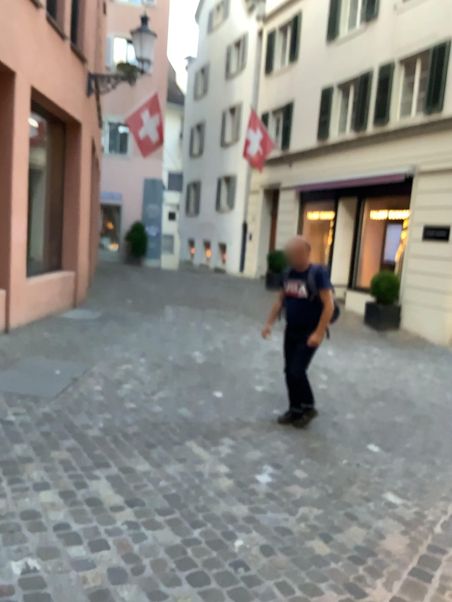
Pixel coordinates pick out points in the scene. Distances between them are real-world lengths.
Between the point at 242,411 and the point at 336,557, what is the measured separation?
1998mm

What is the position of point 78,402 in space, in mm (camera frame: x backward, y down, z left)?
(-4062, 859, 1174)

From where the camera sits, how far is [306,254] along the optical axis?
4285 millimetres

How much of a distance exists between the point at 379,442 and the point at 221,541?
8.08 feet

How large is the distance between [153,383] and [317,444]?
1672 millimetres

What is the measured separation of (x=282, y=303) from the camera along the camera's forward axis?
435 centimetres

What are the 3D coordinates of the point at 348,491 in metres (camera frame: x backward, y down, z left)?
(-3.28, 1.27, -0.79)

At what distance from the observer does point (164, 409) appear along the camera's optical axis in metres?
4.24

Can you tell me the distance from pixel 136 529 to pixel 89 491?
42 centimetres

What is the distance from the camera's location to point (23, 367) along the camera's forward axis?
181 inches

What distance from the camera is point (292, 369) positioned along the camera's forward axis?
4340mm

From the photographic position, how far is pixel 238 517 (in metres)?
2.69

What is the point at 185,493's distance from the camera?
2854 mm

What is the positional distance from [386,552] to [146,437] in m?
1.74

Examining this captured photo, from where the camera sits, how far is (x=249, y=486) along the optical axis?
3080 millimetres

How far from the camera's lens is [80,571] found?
2018 millimetres

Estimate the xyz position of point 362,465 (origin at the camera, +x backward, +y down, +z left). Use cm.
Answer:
(-380, 128, -102)
